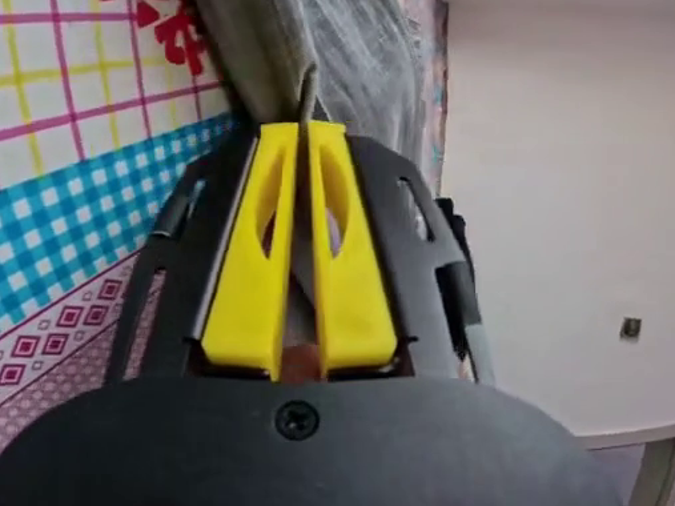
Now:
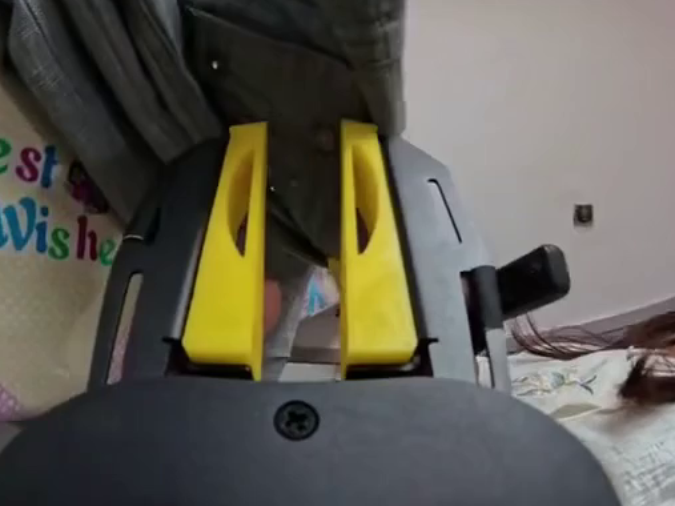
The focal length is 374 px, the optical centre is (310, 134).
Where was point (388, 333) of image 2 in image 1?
moved
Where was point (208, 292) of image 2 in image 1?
moved
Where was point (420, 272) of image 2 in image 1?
moved
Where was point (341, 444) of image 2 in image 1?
on the gripper
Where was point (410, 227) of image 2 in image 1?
moved
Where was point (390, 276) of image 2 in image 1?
moved
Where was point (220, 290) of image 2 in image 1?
moved
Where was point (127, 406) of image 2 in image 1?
on the gripper
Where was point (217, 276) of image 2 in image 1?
moved
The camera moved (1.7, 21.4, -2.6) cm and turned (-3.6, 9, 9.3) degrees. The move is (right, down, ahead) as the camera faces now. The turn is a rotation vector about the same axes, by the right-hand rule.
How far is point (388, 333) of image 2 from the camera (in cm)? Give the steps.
Same point in image 1: it moved, so can't triangulate
Estimated depth ≈ 6.4 cm
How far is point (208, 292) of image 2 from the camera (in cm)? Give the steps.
Same point in image 1: it moved, so can't triangulate
Estimated depth ≈ 7.1 cm
